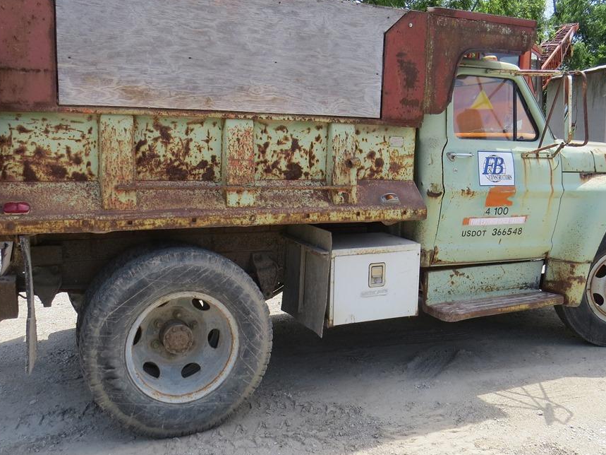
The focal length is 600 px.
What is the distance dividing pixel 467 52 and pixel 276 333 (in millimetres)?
2939

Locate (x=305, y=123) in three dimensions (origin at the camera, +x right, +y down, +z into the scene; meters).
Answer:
(0.02, -0.66, 3.82)

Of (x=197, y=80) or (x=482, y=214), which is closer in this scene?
(x=197, y=80)

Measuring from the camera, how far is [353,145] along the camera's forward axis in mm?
3935

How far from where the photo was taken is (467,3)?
13788mm

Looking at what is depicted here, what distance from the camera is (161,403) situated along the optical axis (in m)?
3.55

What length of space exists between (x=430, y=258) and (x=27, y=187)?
2769 mm

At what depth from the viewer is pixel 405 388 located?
4.29m

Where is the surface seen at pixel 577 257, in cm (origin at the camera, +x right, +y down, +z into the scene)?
(223, 24, 482)

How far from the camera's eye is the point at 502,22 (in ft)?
14.5

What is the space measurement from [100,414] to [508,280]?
3.23m

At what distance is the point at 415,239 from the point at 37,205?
101 inches

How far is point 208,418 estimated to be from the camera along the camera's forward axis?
364 cm

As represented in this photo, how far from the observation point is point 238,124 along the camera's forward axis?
11.8 ft

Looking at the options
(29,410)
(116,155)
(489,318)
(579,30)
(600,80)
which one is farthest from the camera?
(579,30)

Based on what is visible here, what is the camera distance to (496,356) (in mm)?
4975

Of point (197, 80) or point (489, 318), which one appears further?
point (489, 318)

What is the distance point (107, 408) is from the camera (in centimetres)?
343

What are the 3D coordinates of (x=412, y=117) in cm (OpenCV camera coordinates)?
(76, -76, 410)

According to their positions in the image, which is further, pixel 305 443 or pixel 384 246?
pixel 384 246

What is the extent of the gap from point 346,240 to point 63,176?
1967 millimetres

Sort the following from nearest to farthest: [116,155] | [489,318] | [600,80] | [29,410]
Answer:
[116,155], [29,410], [489,318], [600,80]

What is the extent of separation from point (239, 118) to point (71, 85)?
947mm
